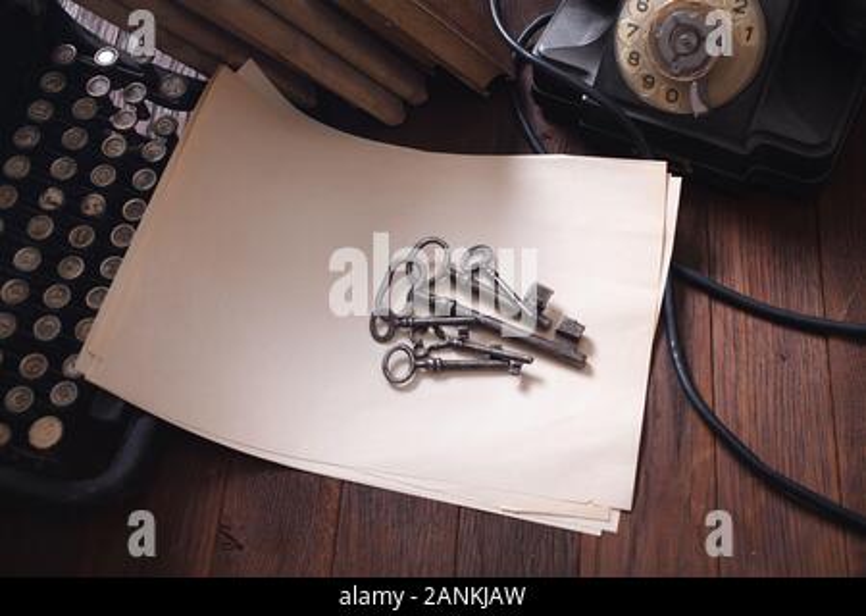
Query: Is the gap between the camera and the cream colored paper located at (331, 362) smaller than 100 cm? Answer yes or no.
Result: yes
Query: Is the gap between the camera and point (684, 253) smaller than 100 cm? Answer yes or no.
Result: yes
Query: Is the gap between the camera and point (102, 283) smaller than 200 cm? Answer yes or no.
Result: yes
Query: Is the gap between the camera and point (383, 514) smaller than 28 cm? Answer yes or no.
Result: no
